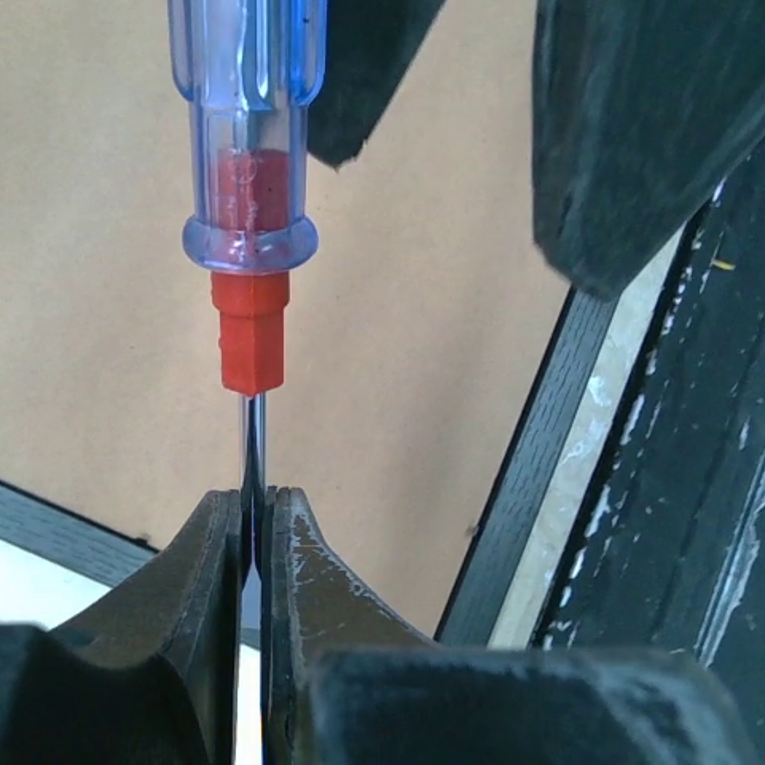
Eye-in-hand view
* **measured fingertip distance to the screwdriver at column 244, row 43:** 9.3 centimetres
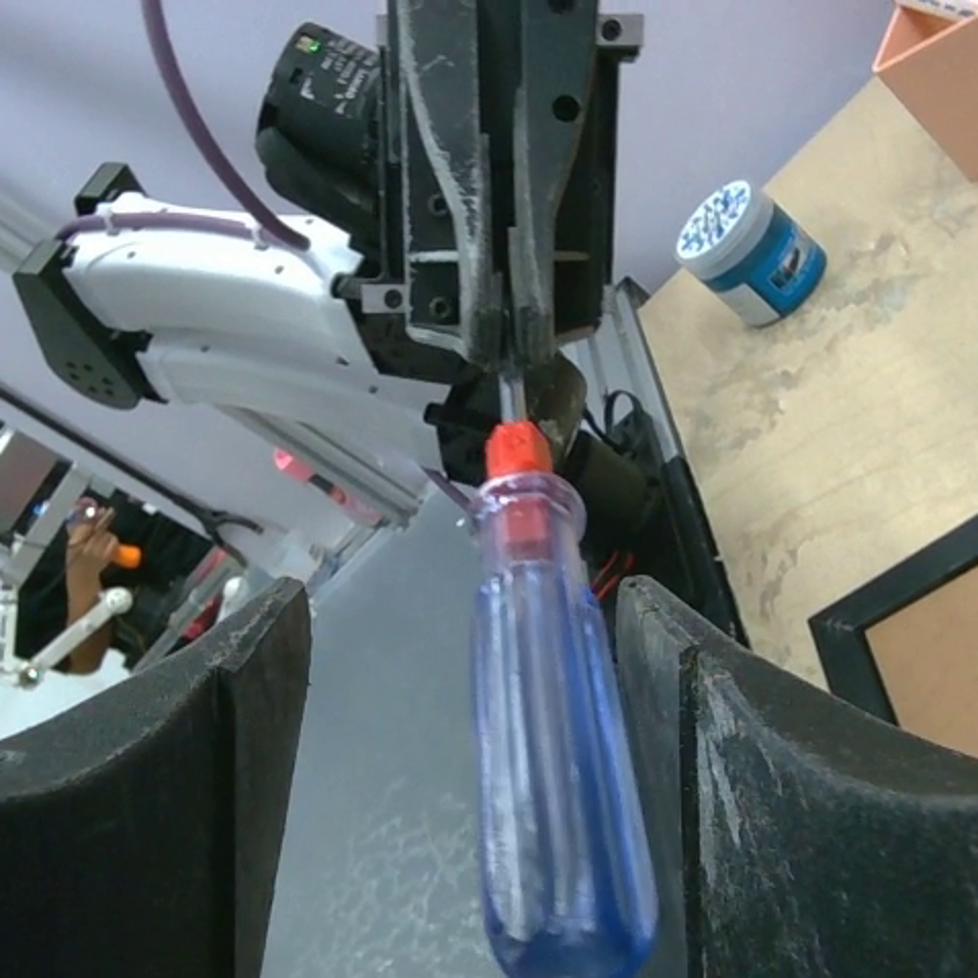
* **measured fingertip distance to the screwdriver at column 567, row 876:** 5.9 centimetres
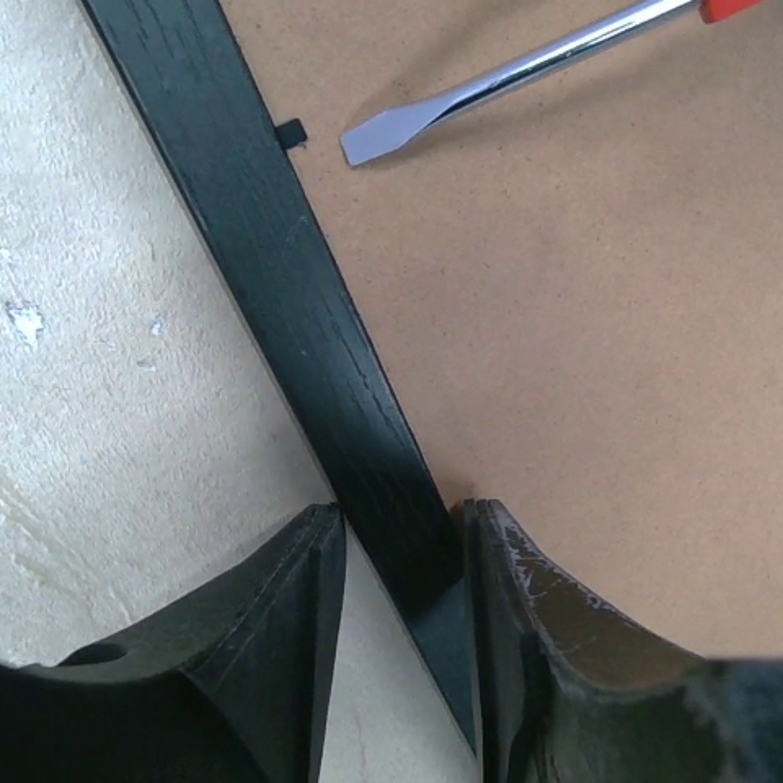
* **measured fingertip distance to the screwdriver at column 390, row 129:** 7.7 centimetres
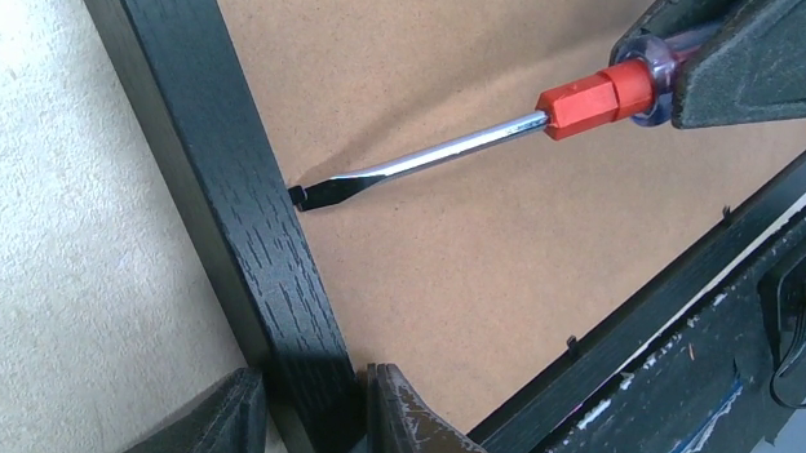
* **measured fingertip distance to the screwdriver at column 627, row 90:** 10.0 centimetres
